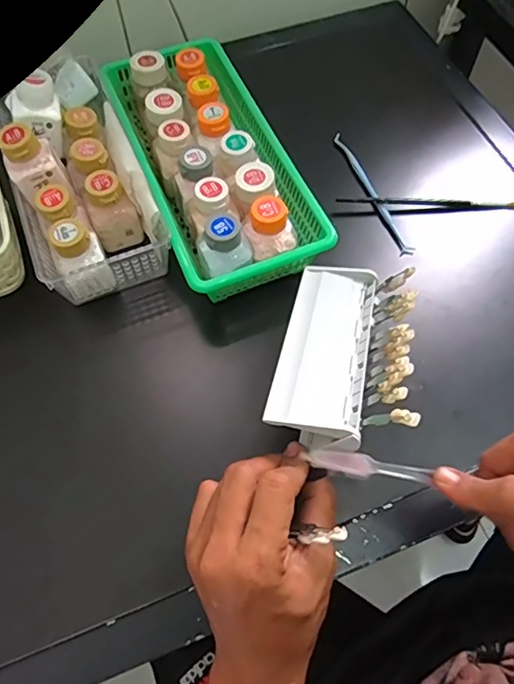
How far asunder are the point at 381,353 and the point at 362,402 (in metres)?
0.041

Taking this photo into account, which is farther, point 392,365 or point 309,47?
point 309,47

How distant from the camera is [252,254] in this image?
1.446ft

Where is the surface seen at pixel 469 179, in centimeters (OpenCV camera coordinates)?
(22.7, -17.4, 54.6)

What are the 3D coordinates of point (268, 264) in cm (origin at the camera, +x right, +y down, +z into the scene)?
(1.0, -6.5, 42.8)

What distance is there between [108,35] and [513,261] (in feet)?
1.764

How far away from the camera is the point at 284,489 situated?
289 mm

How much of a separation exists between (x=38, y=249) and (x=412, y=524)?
14.70 inches

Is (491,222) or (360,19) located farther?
(360,19)

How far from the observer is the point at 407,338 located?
34.1 centimetres

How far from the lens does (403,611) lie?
1.595 feet

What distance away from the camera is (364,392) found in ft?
1.101

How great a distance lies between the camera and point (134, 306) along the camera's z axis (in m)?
0.489

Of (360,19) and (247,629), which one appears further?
(360,19)

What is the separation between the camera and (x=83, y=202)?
46.2 centimetres

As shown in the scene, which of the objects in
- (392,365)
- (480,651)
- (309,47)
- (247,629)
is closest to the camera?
(247,629)

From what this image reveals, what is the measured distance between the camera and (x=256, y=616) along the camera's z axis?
0.927ft

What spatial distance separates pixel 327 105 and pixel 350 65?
0.197ft

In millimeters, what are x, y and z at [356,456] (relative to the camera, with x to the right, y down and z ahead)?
(61, 70, 313)

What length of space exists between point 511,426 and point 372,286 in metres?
0.160

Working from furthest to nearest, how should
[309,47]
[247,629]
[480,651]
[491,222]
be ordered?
[309,47] → [491,222] → [480,651] → [247,629]

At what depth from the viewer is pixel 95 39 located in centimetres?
62.5

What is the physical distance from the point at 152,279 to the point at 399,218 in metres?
0.249
